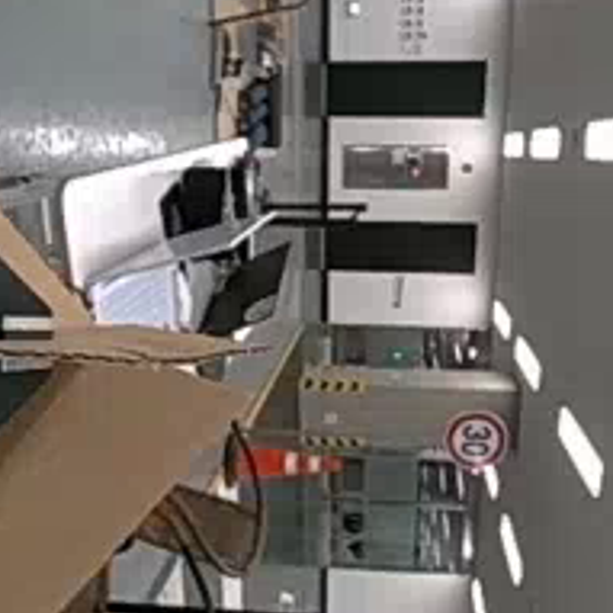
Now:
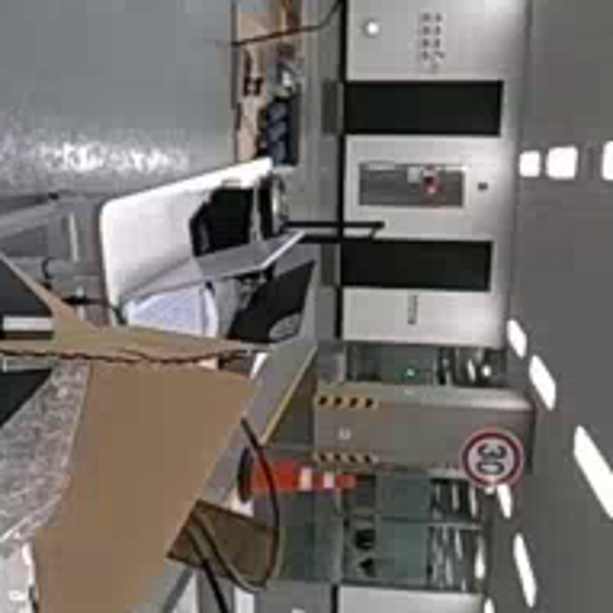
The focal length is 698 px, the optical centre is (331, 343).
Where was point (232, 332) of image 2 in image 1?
[208, 315]
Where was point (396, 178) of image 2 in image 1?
[380, 160]
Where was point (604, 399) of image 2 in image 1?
[589, 380]
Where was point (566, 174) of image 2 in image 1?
[550, 155]
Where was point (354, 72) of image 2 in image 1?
[336, 53]
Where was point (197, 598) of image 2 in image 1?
[183, 584]
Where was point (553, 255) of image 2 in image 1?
[537, 236]
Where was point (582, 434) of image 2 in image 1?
[566, 415]
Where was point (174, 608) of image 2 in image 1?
[160, 594]
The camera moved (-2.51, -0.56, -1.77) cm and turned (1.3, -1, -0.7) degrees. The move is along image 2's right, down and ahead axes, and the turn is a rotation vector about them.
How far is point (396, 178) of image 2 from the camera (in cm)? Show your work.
Same point in image 1: (380, 160)
Lens distortion: small
Without the rotation = (380, 160) rotated by (-1.3, 1, 0.7) degrees = (394, 177)
Disparity in x = 394 - 396 = -2 px, too small to triangulate
Depth by eye ≈ 1024.9 cm
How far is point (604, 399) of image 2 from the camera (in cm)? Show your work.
Same point in image 1: (589, 380)
Lens distortion: small
Without the rotation = (589, 380) rotated by (-1.3, 1, 0.7) degrees = (603, 399)
Disparity in x = 603 - 604 = -1 px, too small to triangulate
Depth by eye ≈ 532.5 cm
